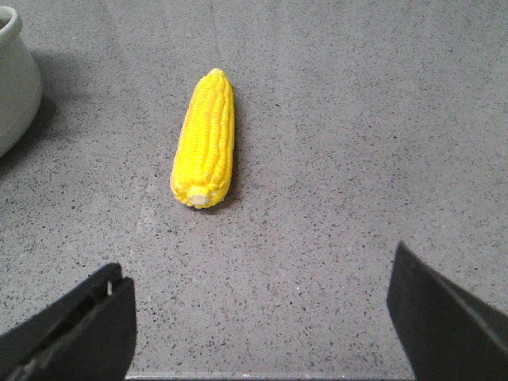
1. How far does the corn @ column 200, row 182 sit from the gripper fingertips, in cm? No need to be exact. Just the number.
20
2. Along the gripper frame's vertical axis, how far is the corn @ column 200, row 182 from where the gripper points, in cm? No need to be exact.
down: 4
